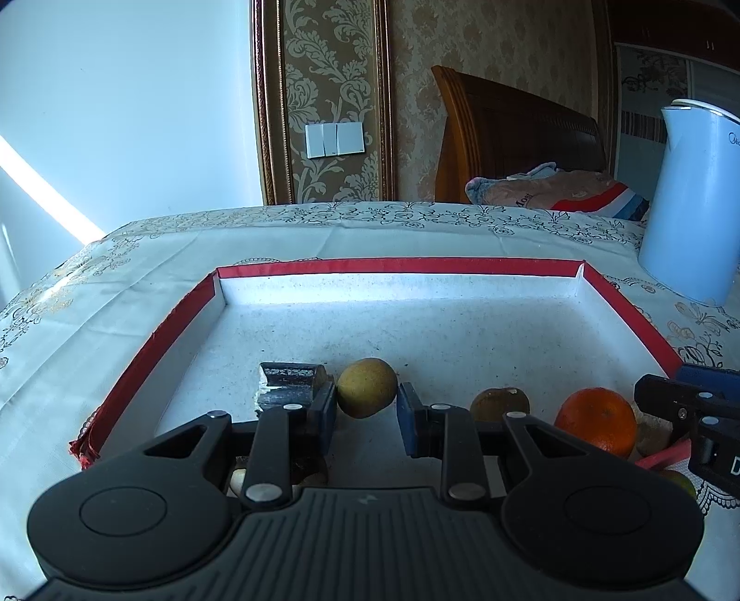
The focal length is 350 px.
How far away from the viewer does the small round yellow-green fruit seen at [366, 387] sit (cm)?
Roughly 14.2 cm.
What depth would a depth sensor at the camera report for the tray seen at [398, 266] (cm)?
I'd estimate 26.3 cm.
For this image, determine the depth of the spot at [203, 226]. Measure in cm.
Maybe 49.4 cm.
The spot at [181, 198] is how far from the camera (cm)?
The spot at [181, 198] sits about 72.8 cm away.
Is it more than 40 cm from the camera to the spot at [179, 334]? Answer yes or no.
No.
What depth would a depth sensor at the camera report for the spot at [456, 379] (cm)?
Roughly 19.5 cm.
